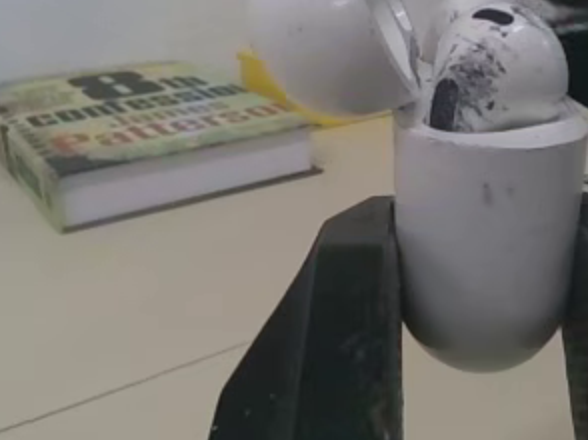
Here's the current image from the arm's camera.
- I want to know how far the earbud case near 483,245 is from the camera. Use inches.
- About 3.0 inches
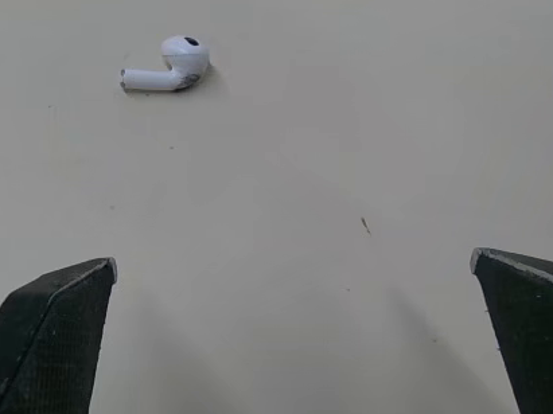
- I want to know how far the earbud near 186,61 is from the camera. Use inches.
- About 6.8 inches
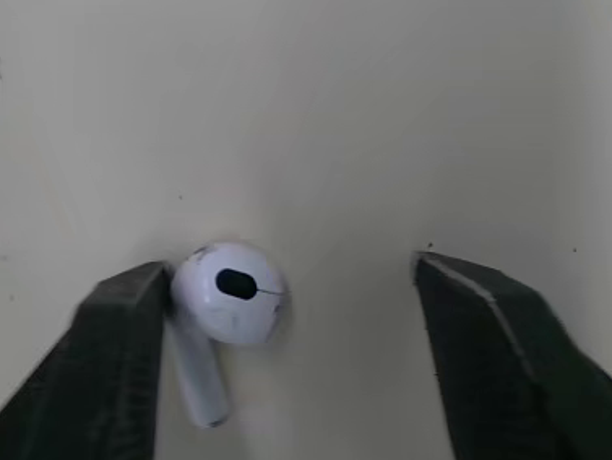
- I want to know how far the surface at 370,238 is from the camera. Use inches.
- About 4.1 inches
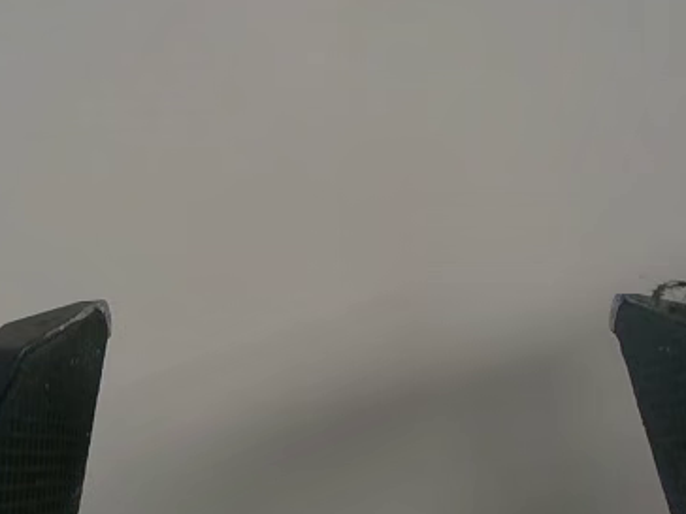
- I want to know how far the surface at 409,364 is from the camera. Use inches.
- About 5.3 inches
